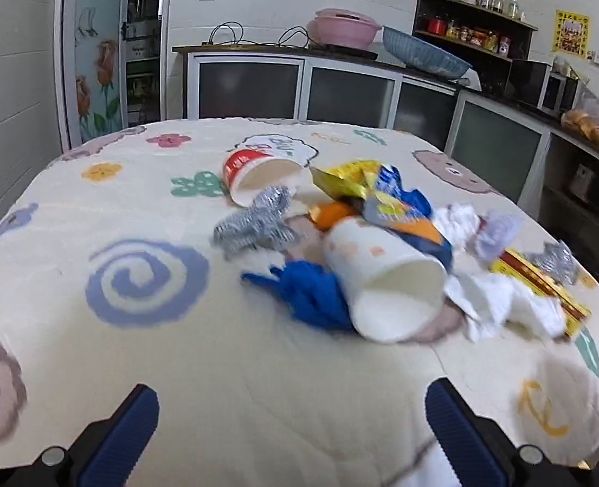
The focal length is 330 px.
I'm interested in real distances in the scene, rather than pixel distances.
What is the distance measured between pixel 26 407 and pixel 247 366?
0.488ft

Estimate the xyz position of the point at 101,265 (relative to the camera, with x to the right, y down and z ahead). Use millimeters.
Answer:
(-171, 14, 252)

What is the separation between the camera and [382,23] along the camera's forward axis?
1.750 metres

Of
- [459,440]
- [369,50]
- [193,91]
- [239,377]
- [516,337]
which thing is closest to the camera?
[459,440]

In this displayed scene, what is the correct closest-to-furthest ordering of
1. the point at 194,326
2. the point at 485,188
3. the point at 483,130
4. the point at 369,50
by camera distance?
1. the point at 194,326
2. the point at 485,188
3. the point at 483,130
4. the point at 369,50

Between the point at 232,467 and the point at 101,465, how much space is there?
10.5 centimetres

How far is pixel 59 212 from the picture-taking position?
0.316 m

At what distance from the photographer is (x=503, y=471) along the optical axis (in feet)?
0.173

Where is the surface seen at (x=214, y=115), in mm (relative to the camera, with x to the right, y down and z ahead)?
(-366, -573, 1369)

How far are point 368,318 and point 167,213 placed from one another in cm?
24.0

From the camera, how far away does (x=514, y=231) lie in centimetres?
38.9

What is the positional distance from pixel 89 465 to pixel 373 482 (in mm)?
156

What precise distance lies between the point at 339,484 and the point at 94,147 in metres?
0.634

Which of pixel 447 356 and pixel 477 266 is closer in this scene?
pixel 447 356

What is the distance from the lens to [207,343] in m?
0.204

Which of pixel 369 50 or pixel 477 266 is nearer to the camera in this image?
pixel 477 266

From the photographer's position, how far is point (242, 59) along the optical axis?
1240 mm

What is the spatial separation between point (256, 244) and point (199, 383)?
14.9 centimetres

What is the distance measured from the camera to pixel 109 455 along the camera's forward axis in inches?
2.48

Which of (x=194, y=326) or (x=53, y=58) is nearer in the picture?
(x=194, y=326)

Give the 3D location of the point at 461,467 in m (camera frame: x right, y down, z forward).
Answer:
(0.047, 0.061, 0.070)

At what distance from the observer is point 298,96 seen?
1.396m

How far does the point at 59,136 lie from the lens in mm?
1623
